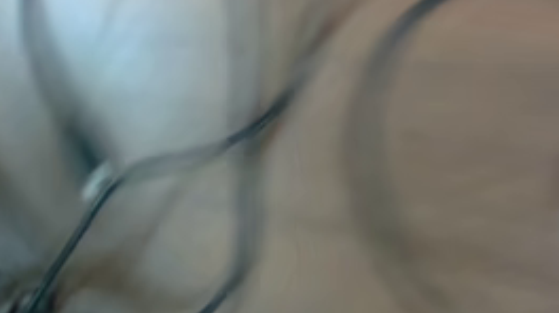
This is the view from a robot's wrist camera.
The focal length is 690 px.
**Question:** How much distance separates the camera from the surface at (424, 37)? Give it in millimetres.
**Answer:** 269

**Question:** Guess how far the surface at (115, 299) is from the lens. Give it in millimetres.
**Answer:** 307

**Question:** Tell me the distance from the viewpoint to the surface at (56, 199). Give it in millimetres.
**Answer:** 310

